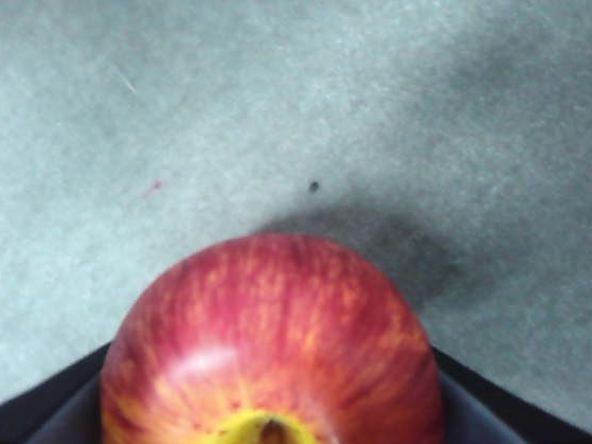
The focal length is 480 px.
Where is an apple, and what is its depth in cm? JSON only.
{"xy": [271, 375], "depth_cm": 8.0}
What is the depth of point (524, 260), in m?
0.135
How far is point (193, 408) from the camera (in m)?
0.081
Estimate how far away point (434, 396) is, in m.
0.091
